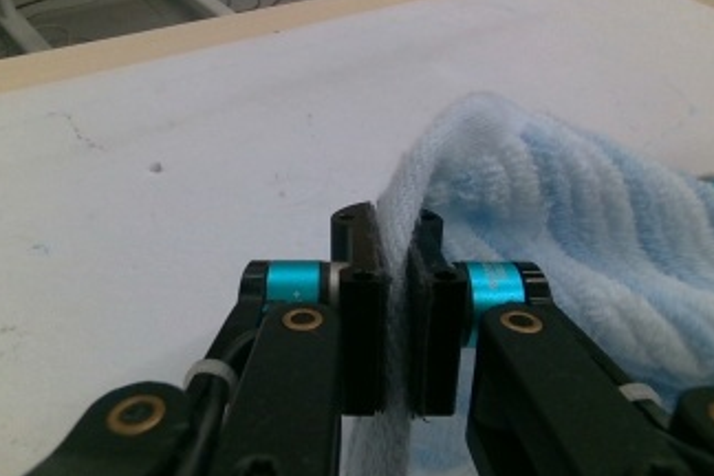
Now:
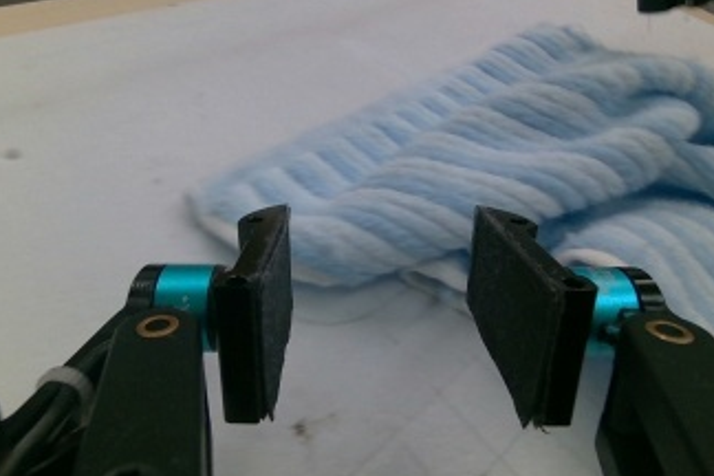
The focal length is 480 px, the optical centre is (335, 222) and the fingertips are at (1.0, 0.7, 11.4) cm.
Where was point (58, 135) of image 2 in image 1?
[192, 151]
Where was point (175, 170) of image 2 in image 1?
[296, 185]
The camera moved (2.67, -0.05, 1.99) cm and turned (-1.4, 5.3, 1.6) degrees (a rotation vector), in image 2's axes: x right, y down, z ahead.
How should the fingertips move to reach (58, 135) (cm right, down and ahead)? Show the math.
Match in image 1: (192, 151)
Lens distortion: small
With the camera's turn undone = (192, 151) rotated by (1.4, -5.3, -1.6) degrees = (139, 141)
Shift in x = 139 - 58 = 81 px
Pixels from centre = 139 - 335 = -196 px
Depth = (focal length * move right - pixels from centre * move ahead) / shift = (480 * 2.67 - (-196) * 1.99) / 81 = (1281.6 - (-390.04)) / 81 = 1671.64 / 81 = 20.6 cm
Right of the camera = (x - centre x) * depth / focal length = (58 - 335) * 20.6 / 480 = -11.9 cm
Down from the camera = (y - centre y) * depth / focal length = (135 - 222) * 20.6 / 480 = -3.7 cm
From the fingertips = (right, down, depth) - fingertips = (-11.9, -3.7, 20.6) - (1.0, 0.7, 11.4) = (-12.9, -4.4, 9.2) cm
Between the fingers? no
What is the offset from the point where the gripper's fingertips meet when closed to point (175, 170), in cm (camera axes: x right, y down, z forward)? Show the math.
Match in image 1: (296, 185)
Lens distortion: small
With the camera's turn undone = (296, 185) rotated by (1.4, -5.3, -1.6) degrees = (250, 174)
Shift in x = 250 - 175 = 75 px
Pixels from centre = 250 - 335 = -85 px
Depth = (focal length * move right - pixels from centre * move ahead) / shift = (480 * 2.67 - (-85) * 1.99) / 75 = (1281.6 - (-169.15)) / 75 = 1450.75 / 75 = 19.3 cm
Right of the camera = (x - centre x) * depth / focal length = (175 - 335) * 19.3 / 480 = -6.4 cm
Down from the camera = (y - centre y) * depth / focal length = (170 - 222) * 19.3 / 480 = -2.1 cm
From the fingertips = (right, down, depth) - fingertips = (-6.4, -2.1, 19.3) - (1.0, 0.7, 11.4) = (-7.4, -2.8, 7.9) cm
Between the fingers? no
